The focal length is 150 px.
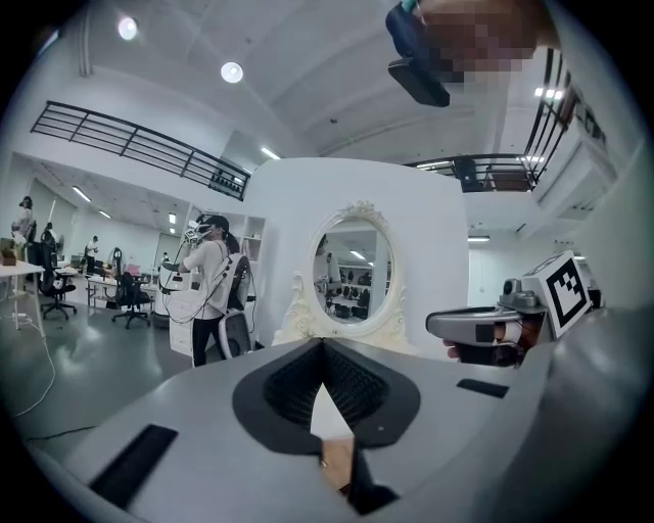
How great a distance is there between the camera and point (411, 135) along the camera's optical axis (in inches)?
139.00

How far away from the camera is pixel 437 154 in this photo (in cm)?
381.1

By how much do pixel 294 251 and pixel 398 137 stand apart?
498.3 cm

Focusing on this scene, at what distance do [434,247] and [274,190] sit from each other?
2.51 metres

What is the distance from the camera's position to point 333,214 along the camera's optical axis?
746mm

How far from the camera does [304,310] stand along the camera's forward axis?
27.11 inches

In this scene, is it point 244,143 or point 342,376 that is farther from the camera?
point 244,143

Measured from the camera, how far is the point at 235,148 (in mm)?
3392

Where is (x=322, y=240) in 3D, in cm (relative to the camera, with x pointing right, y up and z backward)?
(-1.2, 10.5, -75.9)

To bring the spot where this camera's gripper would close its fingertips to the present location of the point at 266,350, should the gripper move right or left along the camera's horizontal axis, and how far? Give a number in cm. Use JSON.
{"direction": "left", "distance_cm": 4.4}

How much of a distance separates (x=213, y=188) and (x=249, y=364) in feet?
13.57

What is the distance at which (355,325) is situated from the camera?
0.74 m

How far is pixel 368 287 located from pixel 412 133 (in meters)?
5.33

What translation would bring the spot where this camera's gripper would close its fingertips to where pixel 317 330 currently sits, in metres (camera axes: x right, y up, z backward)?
(-0.043, -0.272, -0.582)

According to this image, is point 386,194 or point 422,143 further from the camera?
point 422,143

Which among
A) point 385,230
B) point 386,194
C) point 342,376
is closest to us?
point 342,376

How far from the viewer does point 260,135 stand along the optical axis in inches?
140.68

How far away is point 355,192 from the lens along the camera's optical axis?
56.51 inches

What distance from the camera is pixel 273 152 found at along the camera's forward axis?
418.6 centimetres

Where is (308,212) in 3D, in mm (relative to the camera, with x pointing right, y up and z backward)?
(-201, 590, -1810)

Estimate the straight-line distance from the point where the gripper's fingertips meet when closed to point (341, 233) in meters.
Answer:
0.73

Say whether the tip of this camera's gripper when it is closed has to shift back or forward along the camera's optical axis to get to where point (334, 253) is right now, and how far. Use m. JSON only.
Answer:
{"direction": "forward", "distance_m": 0.693}

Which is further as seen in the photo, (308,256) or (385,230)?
(385,230)

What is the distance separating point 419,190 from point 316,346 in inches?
54.36

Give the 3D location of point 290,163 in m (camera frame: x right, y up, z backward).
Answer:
(-0.585, 1.687, -2.368)

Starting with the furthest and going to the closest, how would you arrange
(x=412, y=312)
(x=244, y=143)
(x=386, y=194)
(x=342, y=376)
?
(x=244, y=143) → (x=386, y=194) → (x=412, y=312) → (x=342, y=376)

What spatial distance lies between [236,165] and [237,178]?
0.54 metres
